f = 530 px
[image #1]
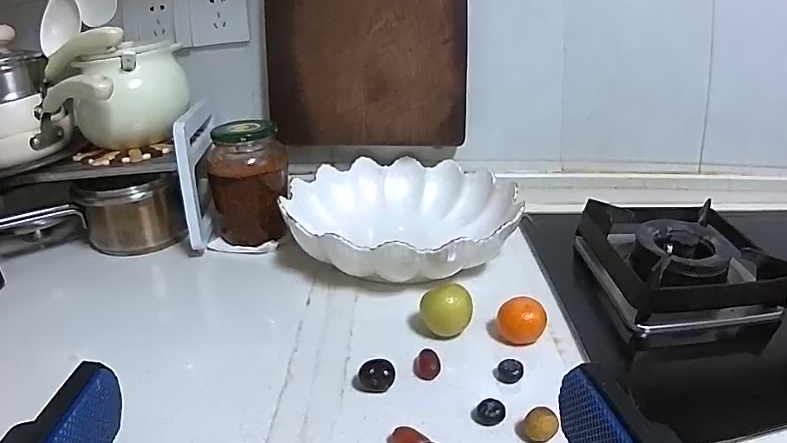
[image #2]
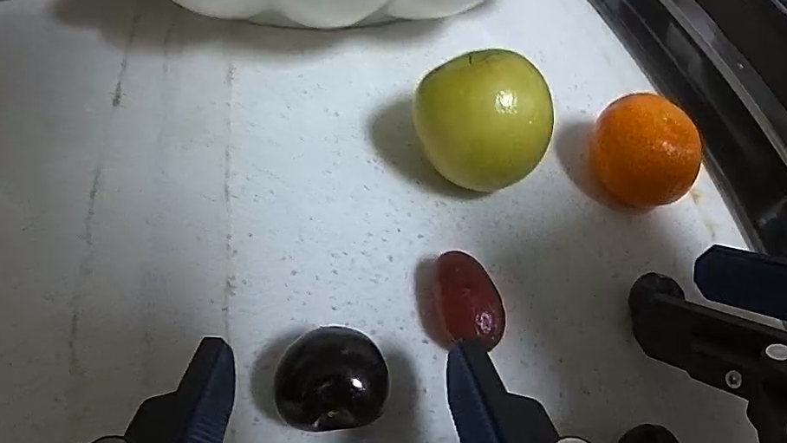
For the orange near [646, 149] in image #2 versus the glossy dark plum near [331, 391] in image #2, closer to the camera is the glossy dark plum.
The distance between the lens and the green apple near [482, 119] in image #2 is 15 cm.
